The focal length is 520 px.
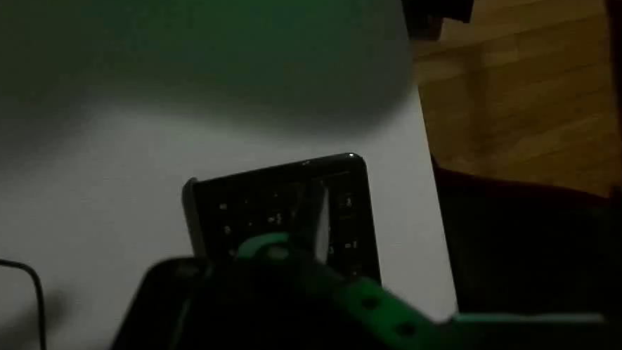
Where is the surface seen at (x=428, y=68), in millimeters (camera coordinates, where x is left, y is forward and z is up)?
(-280, 1198, 254)

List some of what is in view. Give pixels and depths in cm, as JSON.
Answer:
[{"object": "chair", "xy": [523, 237], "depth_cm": 41.5}]

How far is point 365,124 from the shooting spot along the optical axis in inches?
16.82

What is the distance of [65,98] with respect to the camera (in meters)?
0.392

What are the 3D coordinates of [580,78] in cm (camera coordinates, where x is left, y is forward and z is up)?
(-70.2, 126.9, 25.1)

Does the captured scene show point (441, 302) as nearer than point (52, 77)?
No

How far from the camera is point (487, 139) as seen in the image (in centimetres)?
126.0

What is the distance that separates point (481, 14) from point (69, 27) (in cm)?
102.9

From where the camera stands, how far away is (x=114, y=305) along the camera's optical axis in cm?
43.6

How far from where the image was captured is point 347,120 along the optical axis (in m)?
0.424

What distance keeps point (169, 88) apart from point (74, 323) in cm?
20.1

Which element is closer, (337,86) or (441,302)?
(337,86)

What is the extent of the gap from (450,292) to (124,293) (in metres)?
0.283

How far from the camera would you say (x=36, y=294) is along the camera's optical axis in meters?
0.425

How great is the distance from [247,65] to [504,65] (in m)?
0.997

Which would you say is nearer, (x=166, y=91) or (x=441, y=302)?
(x=166, y=91)

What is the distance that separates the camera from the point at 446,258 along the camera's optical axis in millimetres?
470

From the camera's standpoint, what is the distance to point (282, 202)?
0.422 meters
